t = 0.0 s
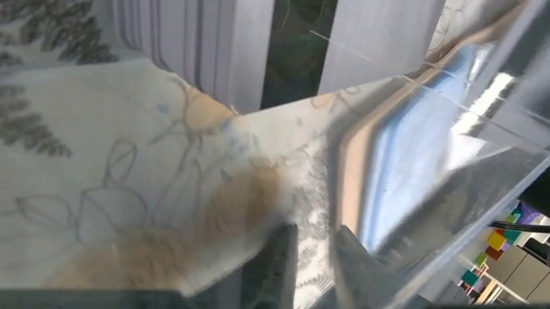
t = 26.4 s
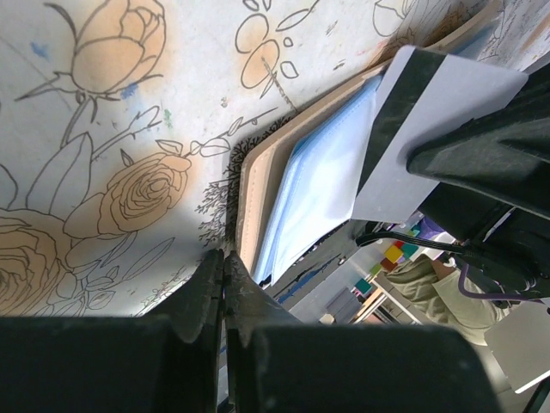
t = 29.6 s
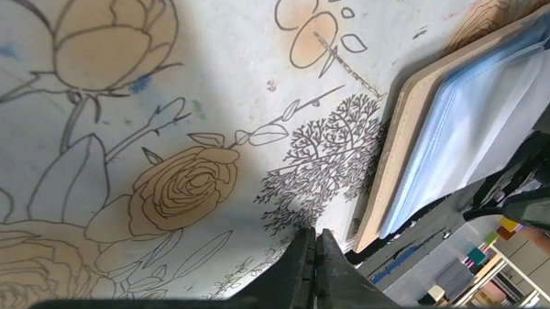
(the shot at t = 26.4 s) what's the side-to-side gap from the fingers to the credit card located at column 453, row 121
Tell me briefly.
Looks like 9.7 centimeters to the right.
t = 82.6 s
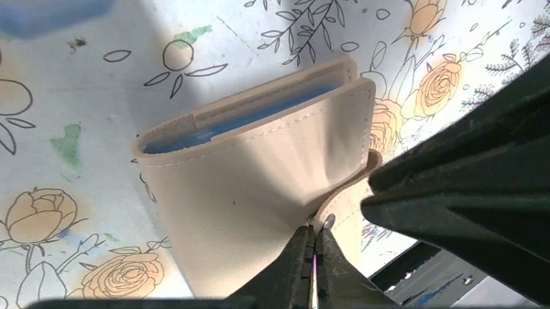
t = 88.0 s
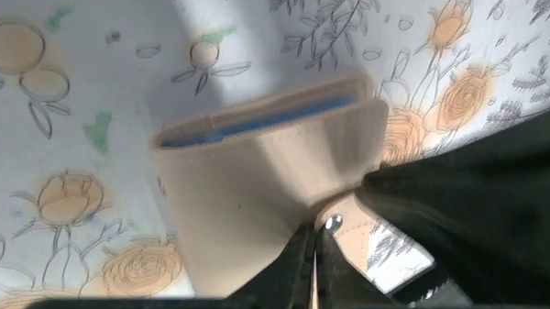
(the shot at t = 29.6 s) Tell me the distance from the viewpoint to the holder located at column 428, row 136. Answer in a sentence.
Its depth is about 13.8 centimeters.
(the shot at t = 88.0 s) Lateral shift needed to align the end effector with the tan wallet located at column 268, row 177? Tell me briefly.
1.4 centimeters to the left, more or less.
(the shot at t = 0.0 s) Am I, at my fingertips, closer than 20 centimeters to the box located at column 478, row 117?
yep
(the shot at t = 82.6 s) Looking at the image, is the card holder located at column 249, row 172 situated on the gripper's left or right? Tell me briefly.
left
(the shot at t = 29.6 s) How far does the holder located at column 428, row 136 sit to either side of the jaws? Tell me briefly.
About 4.0 centimeters to the right, I think.
